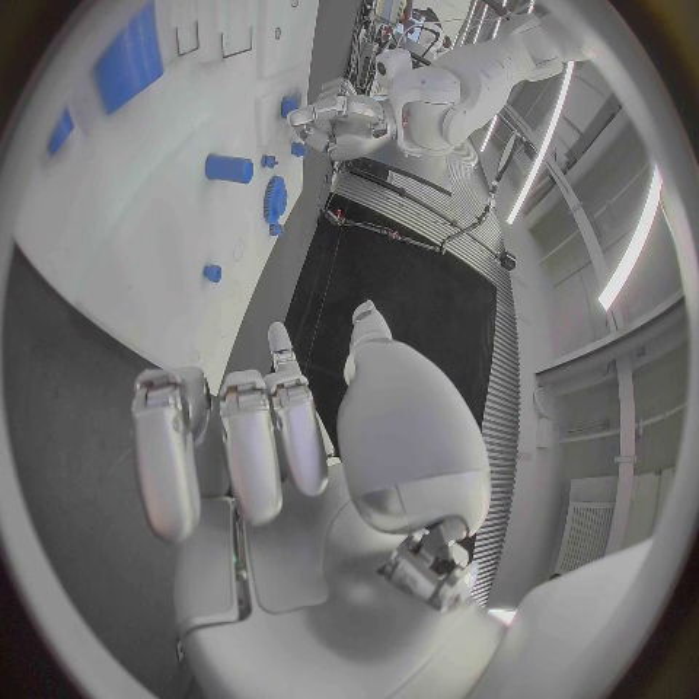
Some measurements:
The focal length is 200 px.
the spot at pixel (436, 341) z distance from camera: 1.03 m
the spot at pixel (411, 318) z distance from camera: 1.03 m
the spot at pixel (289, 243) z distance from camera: 0.44 m
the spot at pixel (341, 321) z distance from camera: 0.97 m
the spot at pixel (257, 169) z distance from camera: 0.19 m
